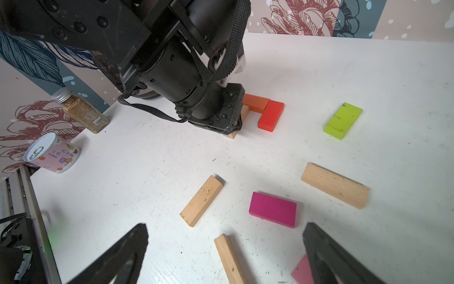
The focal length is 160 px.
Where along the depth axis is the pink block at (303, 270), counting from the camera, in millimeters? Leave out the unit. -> 177
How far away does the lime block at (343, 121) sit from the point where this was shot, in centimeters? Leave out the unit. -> 26.1
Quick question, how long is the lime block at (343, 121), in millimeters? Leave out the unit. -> 64
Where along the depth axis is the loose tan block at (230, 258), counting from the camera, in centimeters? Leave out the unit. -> 19.3
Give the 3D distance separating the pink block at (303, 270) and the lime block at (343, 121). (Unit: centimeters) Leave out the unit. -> 21.3
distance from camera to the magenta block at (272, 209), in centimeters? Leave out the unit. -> 21.9
